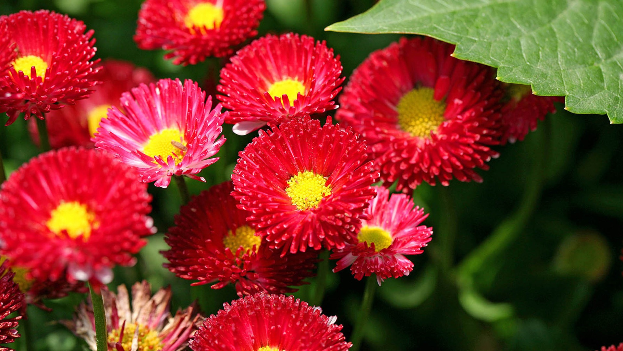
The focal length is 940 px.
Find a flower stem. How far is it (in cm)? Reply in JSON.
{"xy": [321, 279], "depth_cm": 23.2}
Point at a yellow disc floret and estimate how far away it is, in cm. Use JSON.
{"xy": [420, 112], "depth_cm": 26.2}
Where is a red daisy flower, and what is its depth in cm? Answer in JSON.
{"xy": [424, 112], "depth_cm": 26.2}
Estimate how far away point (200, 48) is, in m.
0.257
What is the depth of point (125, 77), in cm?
34.0
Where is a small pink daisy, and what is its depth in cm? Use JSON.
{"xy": [164, 130], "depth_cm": 23.9}
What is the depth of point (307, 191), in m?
0.224
